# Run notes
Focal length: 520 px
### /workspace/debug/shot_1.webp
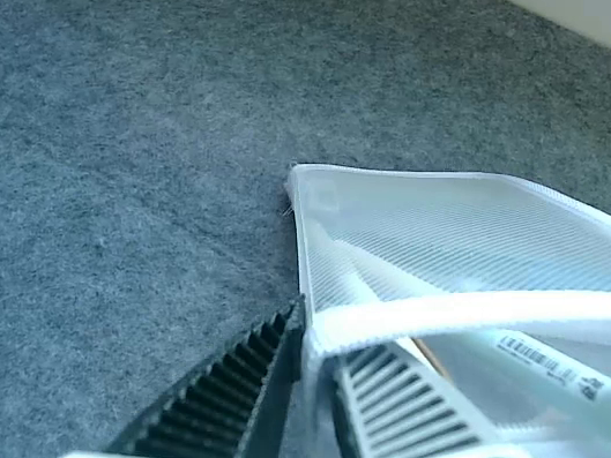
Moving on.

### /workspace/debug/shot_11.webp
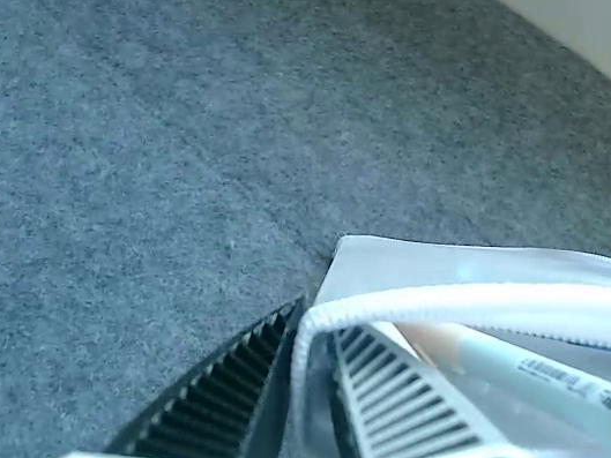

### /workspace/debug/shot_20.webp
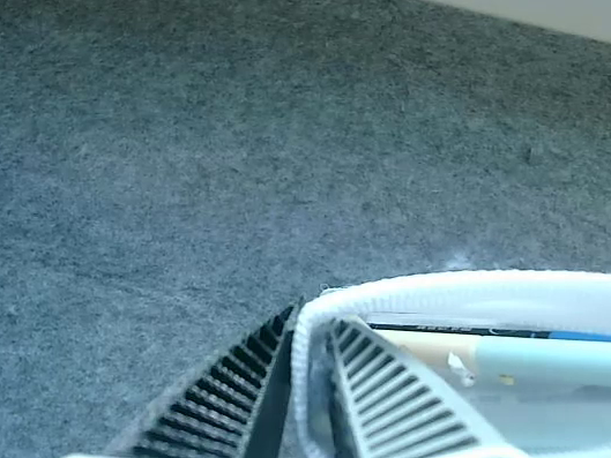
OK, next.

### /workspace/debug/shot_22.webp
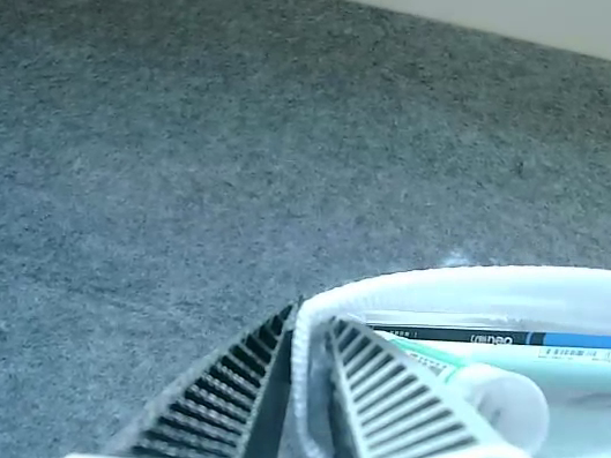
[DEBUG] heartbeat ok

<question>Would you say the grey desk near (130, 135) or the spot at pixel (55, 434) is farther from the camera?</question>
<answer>The grey desk near (130, 135)</answer>
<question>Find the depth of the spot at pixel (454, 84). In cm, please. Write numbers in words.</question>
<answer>Thirty-six centimetres</answer>
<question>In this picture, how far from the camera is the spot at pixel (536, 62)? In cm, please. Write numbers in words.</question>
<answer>Thirty-seven centimetres</answer>
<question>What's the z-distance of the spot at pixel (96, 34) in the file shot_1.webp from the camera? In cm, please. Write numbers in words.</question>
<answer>Thirty-five centimetres</answer>
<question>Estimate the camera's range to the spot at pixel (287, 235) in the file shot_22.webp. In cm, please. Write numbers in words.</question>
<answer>Thirty centimetres</answer>
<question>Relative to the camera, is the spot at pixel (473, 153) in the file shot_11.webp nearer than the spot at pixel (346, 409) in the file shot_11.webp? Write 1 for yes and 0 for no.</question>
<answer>0</answer>
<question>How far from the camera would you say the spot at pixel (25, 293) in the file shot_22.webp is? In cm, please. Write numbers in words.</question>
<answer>Twenty-seven centimetres</answer>
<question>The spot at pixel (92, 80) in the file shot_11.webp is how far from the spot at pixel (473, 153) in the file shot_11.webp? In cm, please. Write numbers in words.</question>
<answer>Twenty-seven centimetres</answer>
